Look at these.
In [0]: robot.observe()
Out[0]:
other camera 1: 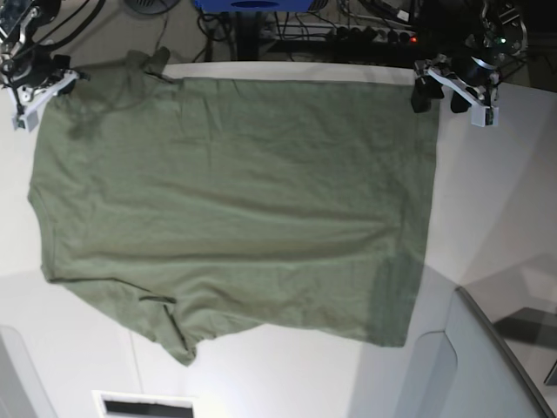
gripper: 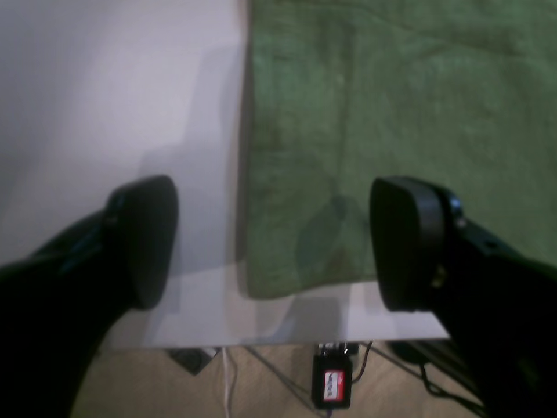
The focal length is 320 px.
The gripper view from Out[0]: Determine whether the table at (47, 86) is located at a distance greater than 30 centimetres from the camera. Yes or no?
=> no
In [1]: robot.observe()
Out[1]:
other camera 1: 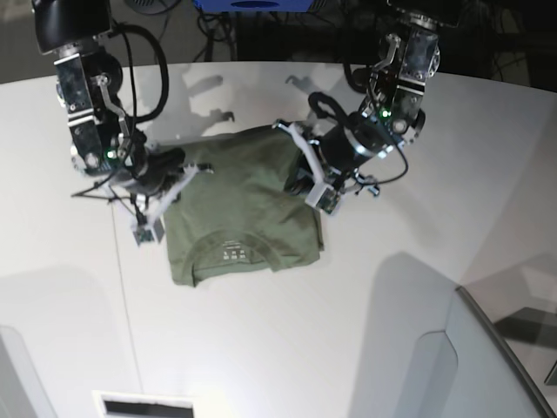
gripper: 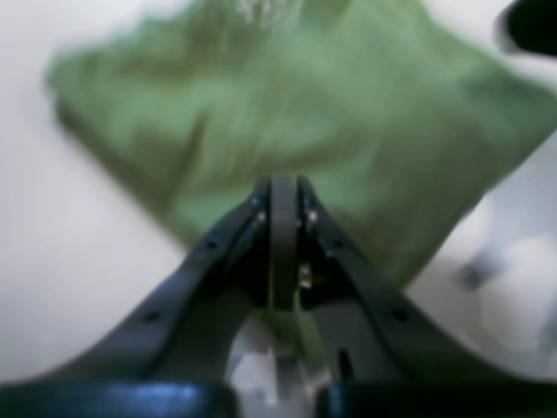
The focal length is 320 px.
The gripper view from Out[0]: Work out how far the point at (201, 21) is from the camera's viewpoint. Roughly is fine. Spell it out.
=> twelve centimetres
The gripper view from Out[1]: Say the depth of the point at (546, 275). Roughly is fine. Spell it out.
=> nineteen centimetres
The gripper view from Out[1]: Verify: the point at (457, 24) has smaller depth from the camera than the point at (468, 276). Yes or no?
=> no
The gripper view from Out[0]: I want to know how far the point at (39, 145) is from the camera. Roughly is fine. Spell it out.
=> eleven centimetres
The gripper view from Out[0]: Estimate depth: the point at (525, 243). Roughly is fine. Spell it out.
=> fifteen centimetres
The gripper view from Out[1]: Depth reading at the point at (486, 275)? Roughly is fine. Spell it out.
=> eighteen centimetres
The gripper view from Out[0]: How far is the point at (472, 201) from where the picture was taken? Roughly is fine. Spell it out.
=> fourteen centimetres
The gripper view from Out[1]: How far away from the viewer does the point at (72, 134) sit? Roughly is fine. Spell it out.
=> eighteen centimetres
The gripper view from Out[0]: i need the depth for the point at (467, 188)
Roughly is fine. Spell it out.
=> fourteen centimetres
